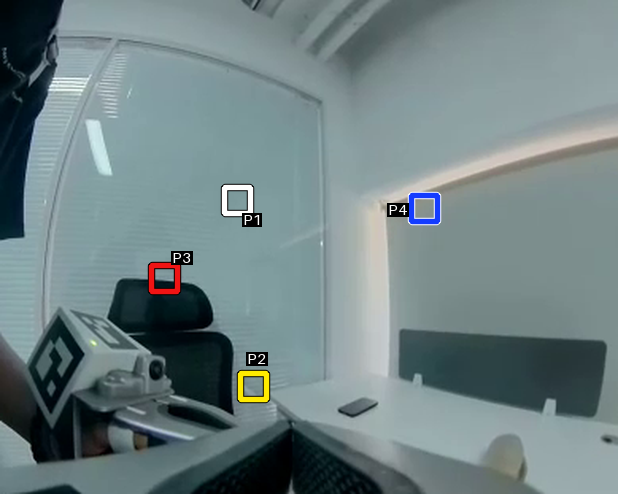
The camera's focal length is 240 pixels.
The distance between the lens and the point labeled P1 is 100.3 centimeters.
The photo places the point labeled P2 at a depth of 85.7 centimeters.
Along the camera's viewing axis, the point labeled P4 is 121.8 centimeters out.
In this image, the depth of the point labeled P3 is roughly 77.2 centimeters.
